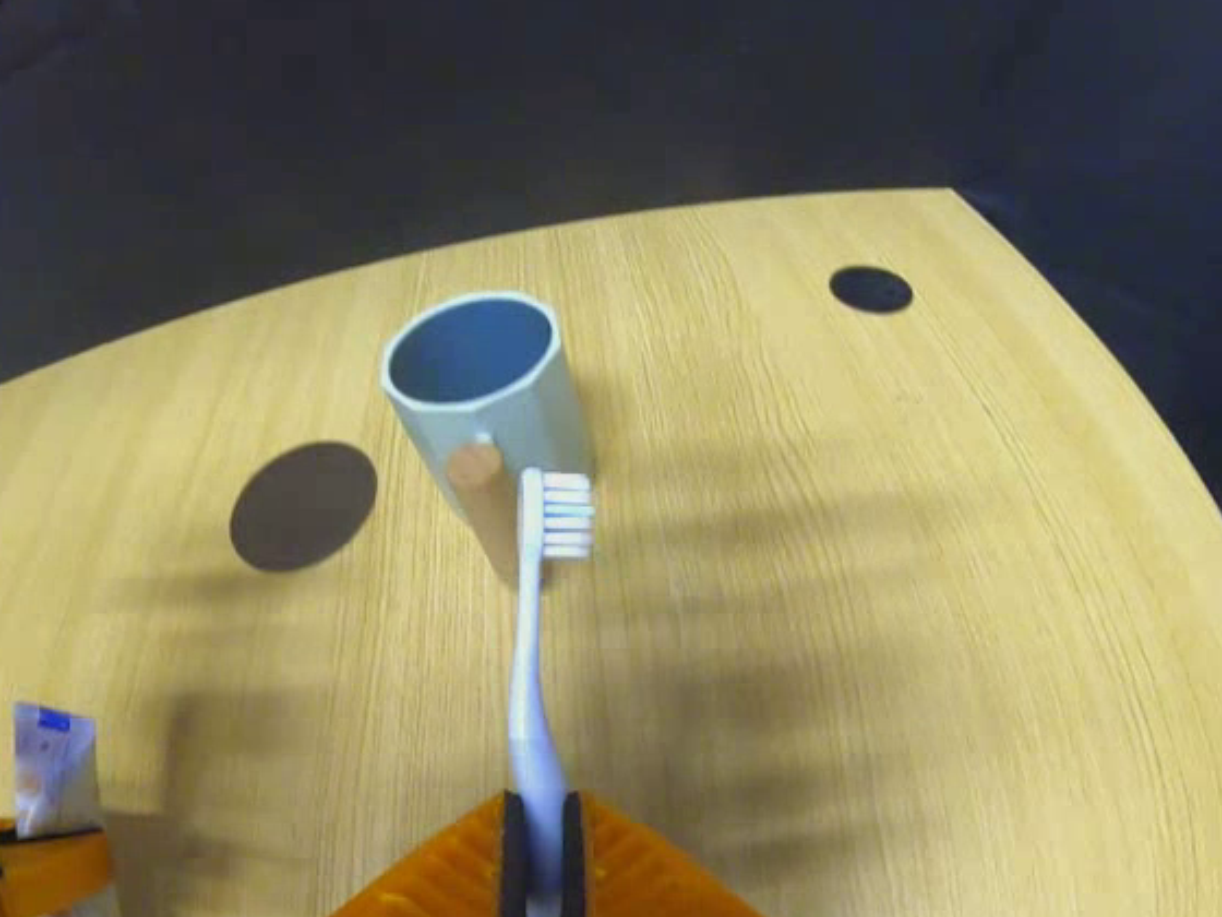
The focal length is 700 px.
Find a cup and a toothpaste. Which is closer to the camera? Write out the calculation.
Cup: at (472, 363), depth ≈ 31.9 cm
Toothpaste: at (64, 756), depth ≈ 23.0 cm
Comparison: 23.0 < 31.9
Closer: toothpaste
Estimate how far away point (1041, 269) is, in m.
0.461
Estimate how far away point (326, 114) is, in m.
0.392
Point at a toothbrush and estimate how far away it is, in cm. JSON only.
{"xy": [550, 494], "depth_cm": 18.0}
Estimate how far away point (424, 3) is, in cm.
31.7
